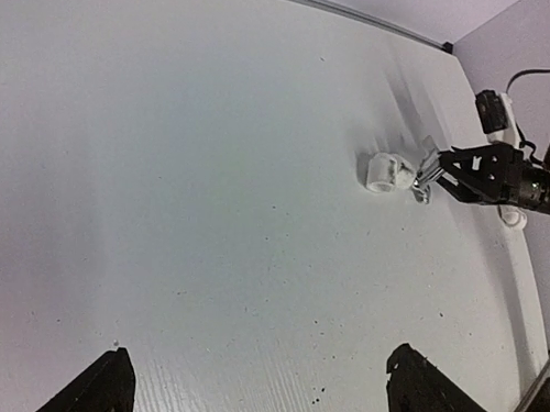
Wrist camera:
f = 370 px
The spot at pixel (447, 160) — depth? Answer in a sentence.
That's 39 cm.
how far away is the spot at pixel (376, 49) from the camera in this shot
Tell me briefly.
Close to 54 cm.
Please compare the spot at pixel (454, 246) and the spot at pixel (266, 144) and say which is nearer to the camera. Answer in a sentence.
The spot at pixel (266, 144) is nearer.
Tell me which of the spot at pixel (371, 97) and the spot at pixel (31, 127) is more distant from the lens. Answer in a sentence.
It would be the spot at pixel (371, 97).
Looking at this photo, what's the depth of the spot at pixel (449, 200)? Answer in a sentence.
Its depth is about 52 cm.
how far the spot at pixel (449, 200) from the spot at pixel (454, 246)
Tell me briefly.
roughly 7 cm
